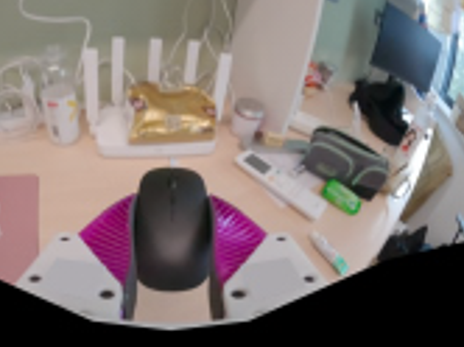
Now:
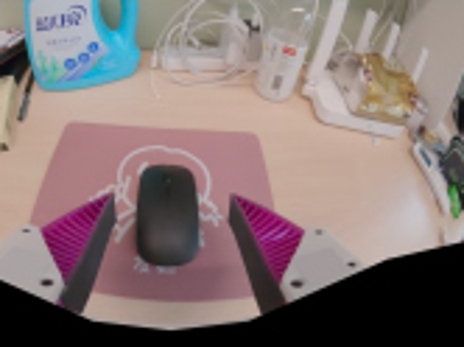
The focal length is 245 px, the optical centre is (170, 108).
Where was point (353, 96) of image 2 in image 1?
[129, 127]
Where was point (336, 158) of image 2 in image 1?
[110, 185]
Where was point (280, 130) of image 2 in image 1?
[60, 168]
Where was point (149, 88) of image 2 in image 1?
out of view
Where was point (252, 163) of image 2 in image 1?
[28, 196]
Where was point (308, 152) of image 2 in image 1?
[80, 184]
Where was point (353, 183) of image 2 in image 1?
hidden
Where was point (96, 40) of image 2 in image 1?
out of view
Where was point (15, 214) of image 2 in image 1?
out of view
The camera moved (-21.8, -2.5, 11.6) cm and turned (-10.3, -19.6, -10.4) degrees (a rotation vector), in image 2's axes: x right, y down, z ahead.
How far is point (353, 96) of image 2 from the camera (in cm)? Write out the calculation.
Match in image 1: (129, 127)
Lens distortion: too large to triangulate
Depth by eye ≈ 30.7 cm
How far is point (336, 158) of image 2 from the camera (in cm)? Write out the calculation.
Match in image 1: (110, 185)
Lens distortion: too large to triangulate
Depth by eye ≈ 29.0 cm
